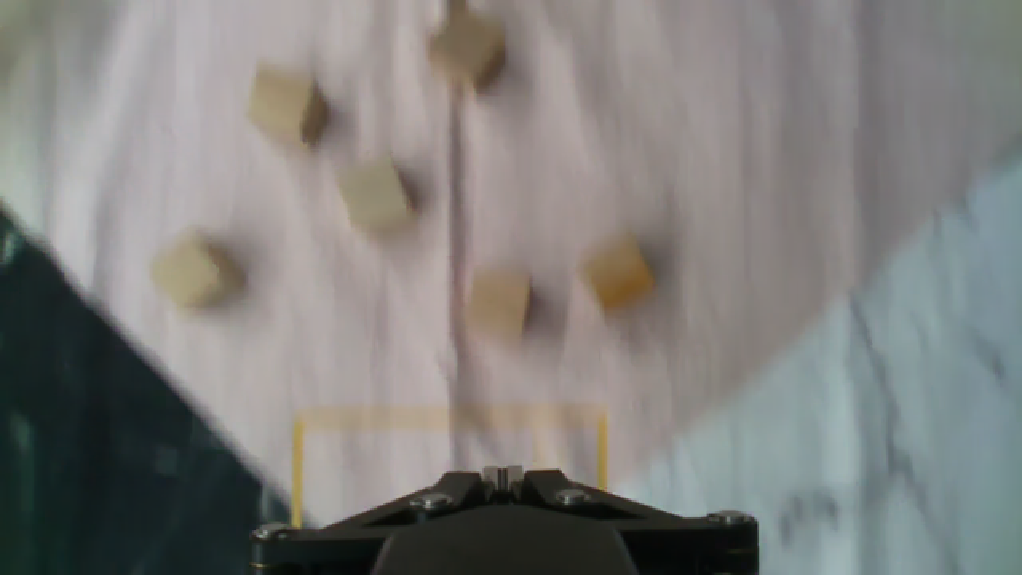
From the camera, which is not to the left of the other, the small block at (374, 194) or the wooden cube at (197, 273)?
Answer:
the small block
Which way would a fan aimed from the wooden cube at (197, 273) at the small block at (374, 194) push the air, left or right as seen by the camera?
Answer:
right
